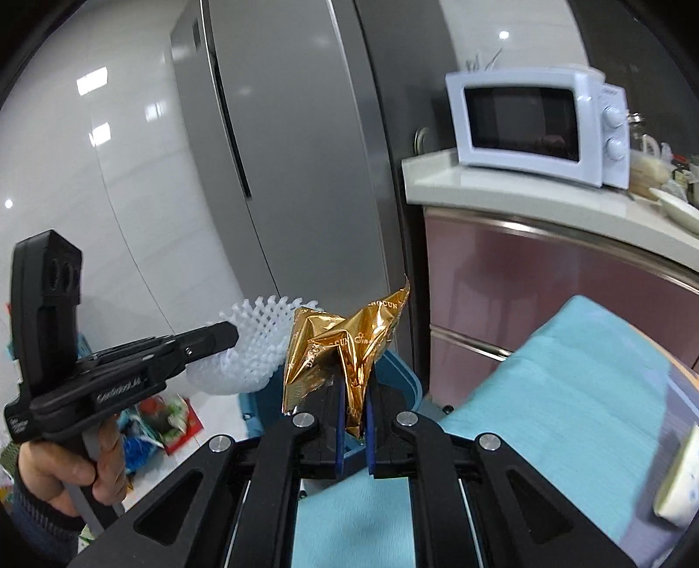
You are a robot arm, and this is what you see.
* **the gold wrapper at (344, 344) z-depth (centimeters):** 11
* **the tabletop at (568, 393) z-depth (centimeters):** 16
* **line length the gold wrapper at (344, 344) to the tabletop at (568, 393) (centimeters):** 20
